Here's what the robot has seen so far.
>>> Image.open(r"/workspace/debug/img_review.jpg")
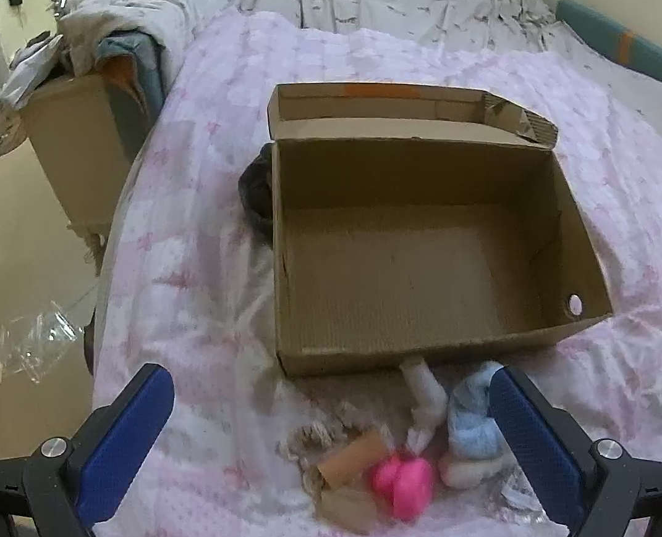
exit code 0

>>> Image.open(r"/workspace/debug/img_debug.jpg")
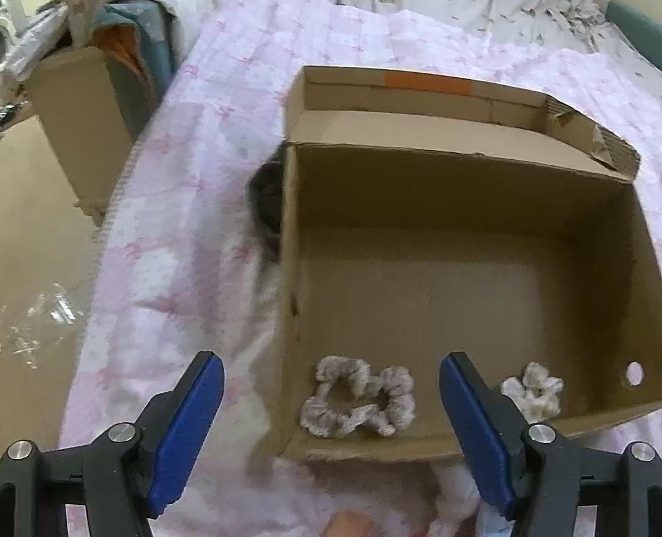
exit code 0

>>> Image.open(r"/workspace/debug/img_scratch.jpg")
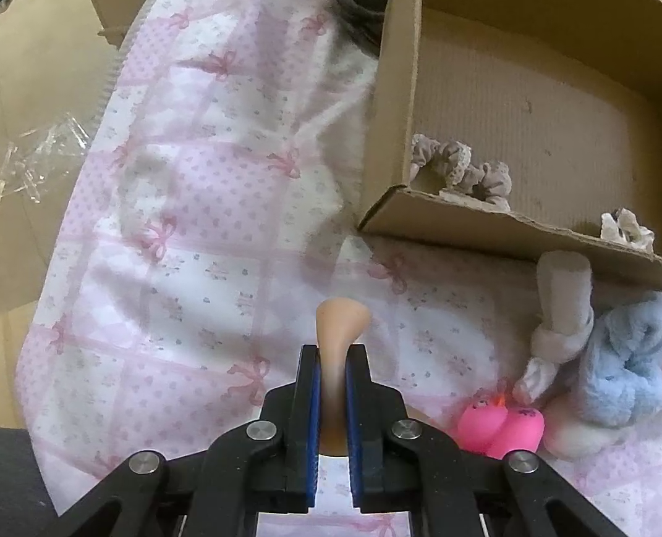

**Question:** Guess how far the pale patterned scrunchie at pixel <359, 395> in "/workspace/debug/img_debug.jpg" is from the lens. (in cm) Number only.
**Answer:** 26.2

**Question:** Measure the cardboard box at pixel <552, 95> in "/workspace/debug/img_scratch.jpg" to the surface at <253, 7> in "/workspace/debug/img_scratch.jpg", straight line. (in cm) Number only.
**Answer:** 23.2

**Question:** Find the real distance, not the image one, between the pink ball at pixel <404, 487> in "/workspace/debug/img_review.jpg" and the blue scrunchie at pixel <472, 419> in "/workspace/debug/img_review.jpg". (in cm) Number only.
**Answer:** 6.9

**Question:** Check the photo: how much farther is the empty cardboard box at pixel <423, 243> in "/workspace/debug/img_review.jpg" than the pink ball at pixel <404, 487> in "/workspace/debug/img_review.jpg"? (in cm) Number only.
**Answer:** 16.1

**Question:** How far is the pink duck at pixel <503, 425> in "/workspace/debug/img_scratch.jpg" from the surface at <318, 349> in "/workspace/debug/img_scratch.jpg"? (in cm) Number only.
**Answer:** 10.4

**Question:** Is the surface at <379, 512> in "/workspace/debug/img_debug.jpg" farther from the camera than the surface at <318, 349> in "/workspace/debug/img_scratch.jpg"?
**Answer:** yes

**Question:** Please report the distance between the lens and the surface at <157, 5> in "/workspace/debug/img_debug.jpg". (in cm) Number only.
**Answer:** 36.0

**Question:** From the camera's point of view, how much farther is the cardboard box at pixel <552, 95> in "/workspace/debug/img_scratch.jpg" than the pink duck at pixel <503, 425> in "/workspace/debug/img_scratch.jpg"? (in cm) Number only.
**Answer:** 7.2

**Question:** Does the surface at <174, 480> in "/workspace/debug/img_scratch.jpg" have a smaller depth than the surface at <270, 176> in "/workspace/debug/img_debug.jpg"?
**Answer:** yes

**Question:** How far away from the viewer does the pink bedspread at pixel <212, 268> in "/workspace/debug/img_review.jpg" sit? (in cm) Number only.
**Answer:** 38.5

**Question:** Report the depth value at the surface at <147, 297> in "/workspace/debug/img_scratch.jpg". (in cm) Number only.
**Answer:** 17.9

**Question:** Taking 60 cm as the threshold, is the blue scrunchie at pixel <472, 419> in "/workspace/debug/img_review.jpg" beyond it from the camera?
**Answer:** no

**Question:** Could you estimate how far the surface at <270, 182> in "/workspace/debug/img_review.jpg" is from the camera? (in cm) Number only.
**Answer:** 40.6

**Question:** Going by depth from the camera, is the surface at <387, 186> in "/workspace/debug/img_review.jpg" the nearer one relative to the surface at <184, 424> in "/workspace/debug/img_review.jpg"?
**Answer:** no

